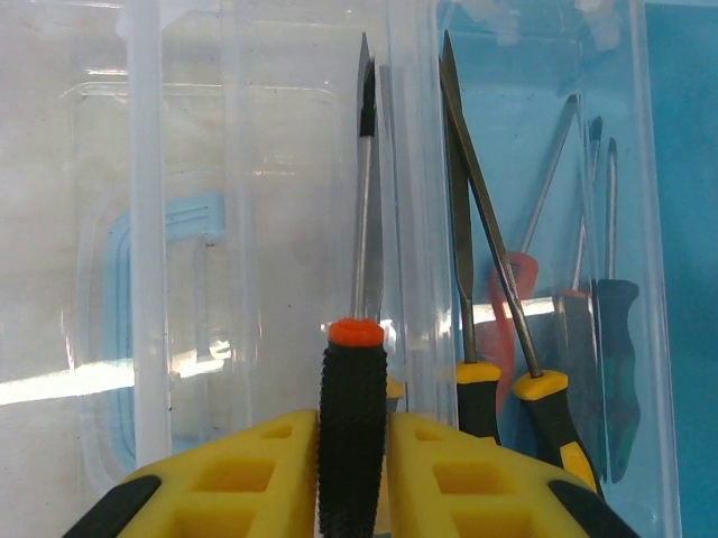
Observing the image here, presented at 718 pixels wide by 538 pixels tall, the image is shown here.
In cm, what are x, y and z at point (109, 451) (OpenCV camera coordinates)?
(-10.9, 8.1, 19.7)

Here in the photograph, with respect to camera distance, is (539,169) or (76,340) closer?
(76,340)

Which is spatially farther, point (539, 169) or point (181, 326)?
point (539, 169)

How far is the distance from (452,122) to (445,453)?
0.113 meters

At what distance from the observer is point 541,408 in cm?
14.2

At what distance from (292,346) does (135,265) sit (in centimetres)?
8.2

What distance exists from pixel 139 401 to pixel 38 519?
0.064 metres

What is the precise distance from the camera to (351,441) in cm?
8.3

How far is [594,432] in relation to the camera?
0.234 m

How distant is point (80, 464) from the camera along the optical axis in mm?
195

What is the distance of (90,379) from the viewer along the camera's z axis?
0.648ft

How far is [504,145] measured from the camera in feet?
0.770

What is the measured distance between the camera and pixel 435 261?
0.148m

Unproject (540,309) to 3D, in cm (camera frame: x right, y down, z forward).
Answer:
(10.0, 2.0, 23.4)

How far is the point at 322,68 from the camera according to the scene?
0.222 m

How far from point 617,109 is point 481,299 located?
0.143m

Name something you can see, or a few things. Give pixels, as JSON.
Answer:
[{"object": "clear lid", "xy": [281, 168]}]

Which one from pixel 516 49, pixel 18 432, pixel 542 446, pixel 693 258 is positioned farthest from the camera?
pixel 516 49
